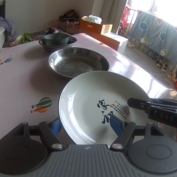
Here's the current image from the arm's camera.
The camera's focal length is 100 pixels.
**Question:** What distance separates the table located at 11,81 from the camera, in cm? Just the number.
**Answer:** 24.4

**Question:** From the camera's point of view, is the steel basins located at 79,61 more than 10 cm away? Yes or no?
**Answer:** Yes

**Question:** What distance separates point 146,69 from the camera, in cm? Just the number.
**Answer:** 155.3

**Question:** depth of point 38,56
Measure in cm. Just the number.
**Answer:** 35.9

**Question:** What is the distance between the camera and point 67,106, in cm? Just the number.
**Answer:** 15.6

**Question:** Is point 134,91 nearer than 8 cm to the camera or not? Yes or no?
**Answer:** No

